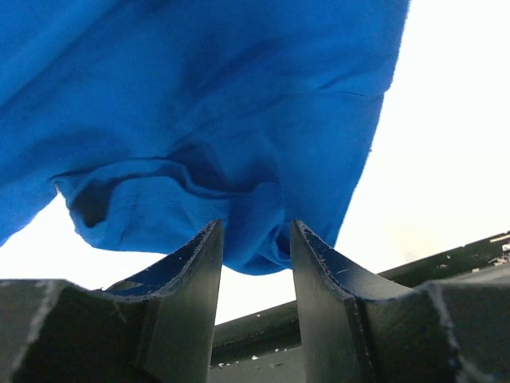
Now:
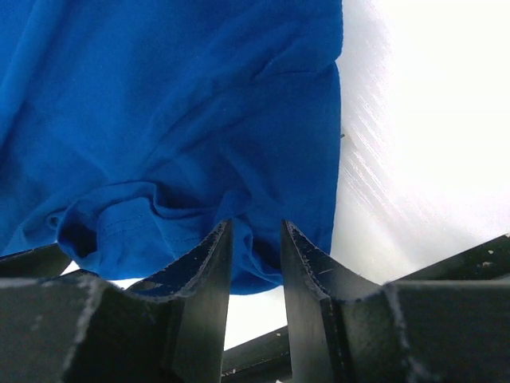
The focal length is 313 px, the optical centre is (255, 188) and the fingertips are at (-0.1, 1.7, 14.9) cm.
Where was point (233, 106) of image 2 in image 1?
[282, 111]
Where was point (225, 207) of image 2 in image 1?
[256, 196]
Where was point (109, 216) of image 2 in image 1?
[124, 189]
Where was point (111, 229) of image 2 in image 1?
[123, 202]
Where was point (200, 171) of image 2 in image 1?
[235, 160]
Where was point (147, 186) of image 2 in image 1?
[173, 165]
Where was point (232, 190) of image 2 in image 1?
[265, 182]
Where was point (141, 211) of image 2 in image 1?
[161, 188]
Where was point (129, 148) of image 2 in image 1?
[161, 129]
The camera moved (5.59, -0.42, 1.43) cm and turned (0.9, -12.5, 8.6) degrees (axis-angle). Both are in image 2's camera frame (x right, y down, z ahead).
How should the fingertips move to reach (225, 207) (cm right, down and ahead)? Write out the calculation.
Same point in image 1: (256, 196)
Lens distortion: small
Corrected for the turn = (256, 196) rotated by (-0.9, 12.5, -8.6) degrees = (327, 196)
Shift in x = 327 - 225 = 102 px
Pixels from centre = 327 - 255 = 72 px
Depth = (focal length · move right - pixels from centre · move ahead) / shift = (313 · 5.59 - 72 · 1.43) / 102 = (1749.67 - 102.96) / 102 = 1646.71 / 102 = 16.1 cm
Right of the camera = (x - centre x) · depth / focal length = (225 - 255) · 16.1 / 313 = -1.5 cm
Down from the camera = (y - centre y) · depth / focal length = (207 - 188) · 16.1 / 313 = 1.0 cm
Offset = (right, down, depth) - fingertips = (-1.5, 1.0, 16.1) - (-0.1, 1.7, 14.9) = (-1.4, -0.7, 1.2) cm
Would the fingertips close on that exact spot? maybe
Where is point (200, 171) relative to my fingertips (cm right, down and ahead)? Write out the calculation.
Same point in image 1: (235, 160)
Lens distortion: small
Corrected for the turn = (235, 160) rotated by (-0.9, 12.5, -8.6) degrees = (300, 163)
Shift in x = 300 - 200 = 100 px
Pixels from centre = 300 - 255 = 45 px
Depth = (focal length · move right - pixels from centre · move ahead) / shift = (313 · 5.59 - 45 · 1.43) / 100 = (1749.67 - 64.35) / 100 = 1685.32 / 100 = 16.9 cm
Right of the camera = (x - centre x) · depth / focal length = (200 - 255) · 16.9 / 313 = -3.0 cm
Down from the camera = (y - centre y) · depth / focal length = (171 - 188) · 16.9 / 313 = -0.9 cm
Offset = (right, down, depth) - fingertips = (-3.0, -0.9, 16.9) - (-0.1, 1.7, 14.9) = (-2.9, -2.6, 2.0) cm
Would the fingertips close on that exact spot? no
